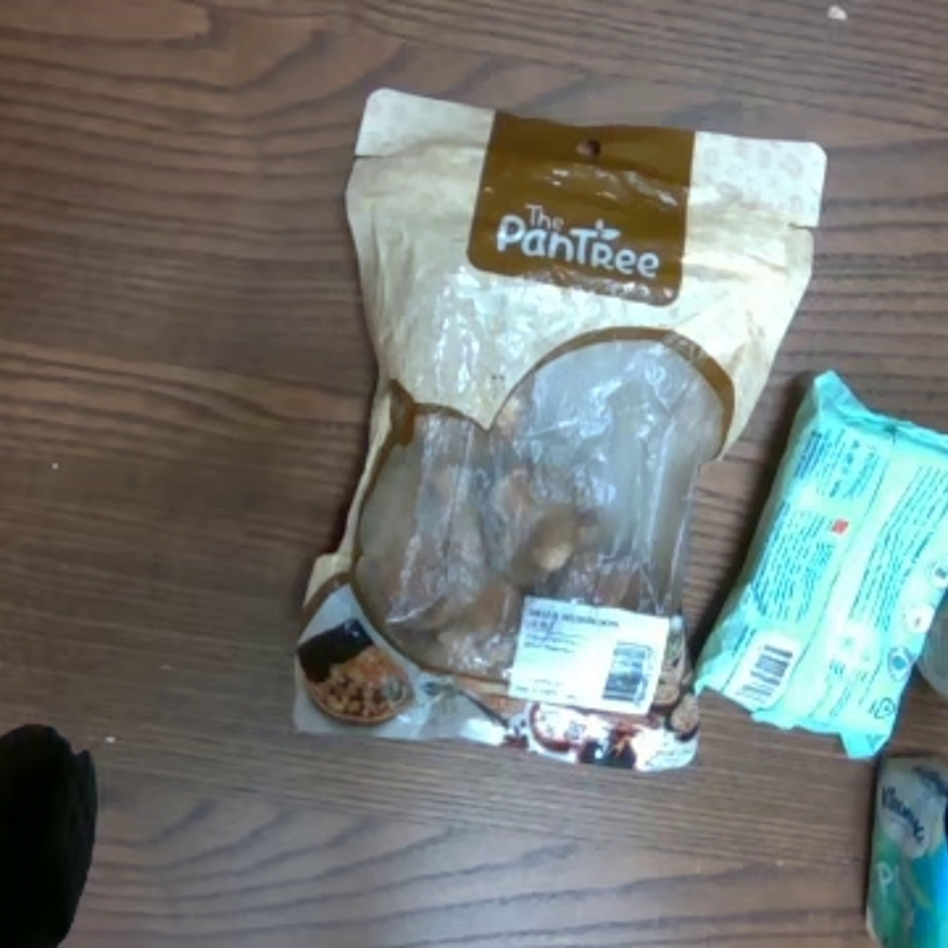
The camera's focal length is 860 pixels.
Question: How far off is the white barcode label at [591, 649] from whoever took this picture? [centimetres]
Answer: Looks like 28.5 cm.

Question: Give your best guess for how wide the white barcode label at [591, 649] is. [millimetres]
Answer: The white barcode label at [591, 649]: about 48 mm.

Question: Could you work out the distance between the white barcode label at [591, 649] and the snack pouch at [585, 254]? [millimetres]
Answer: My estimate is 129 mm.

